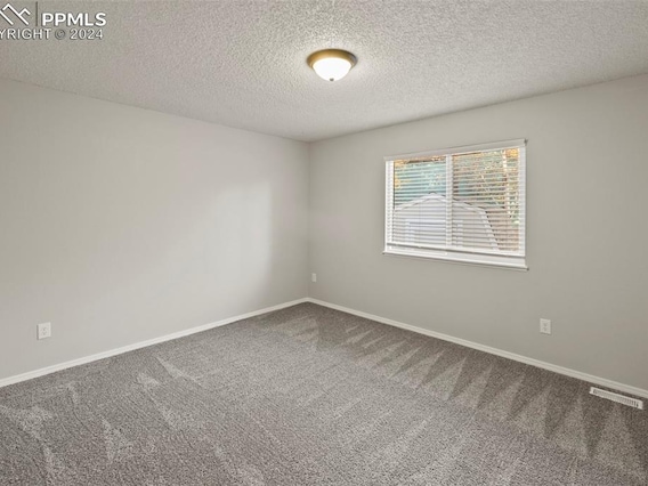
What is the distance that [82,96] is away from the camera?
305 centimetres

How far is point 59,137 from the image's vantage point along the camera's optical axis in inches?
116

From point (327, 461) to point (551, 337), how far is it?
7.47ft

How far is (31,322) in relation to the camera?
2860 millimetres

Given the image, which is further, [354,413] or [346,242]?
[346,242]

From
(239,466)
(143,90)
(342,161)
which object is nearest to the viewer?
(239,466)

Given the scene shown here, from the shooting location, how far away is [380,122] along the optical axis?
393 cm

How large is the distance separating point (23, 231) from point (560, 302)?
4.50m

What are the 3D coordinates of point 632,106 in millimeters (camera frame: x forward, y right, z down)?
(2538, 2317, -1023)

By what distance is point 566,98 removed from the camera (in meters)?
2.83

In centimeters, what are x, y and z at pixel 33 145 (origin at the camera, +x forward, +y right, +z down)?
(282, -236, -79)

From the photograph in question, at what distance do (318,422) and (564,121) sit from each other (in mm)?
3062

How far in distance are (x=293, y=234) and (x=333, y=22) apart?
3322 mm

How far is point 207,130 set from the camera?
3.93m

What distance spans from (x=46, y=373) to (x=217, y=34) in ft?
9.90

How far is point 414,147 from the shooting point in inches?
152

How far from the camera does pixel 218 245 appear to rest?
412 cm

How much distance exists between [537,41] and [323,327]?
326cm

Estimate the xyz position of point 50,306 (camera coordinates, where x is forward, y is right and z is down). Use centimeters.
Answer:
(295, -232, 54)

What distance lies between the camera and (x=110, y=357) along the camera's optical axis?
3.23m

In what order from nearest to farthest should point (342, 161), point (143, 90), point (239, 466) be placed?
point (239, 466), point (143, 90), point (342, 161)

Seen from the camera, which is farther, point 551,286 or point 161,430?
point 551,286

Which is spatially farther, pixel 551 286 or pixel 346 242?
pixel 346 242
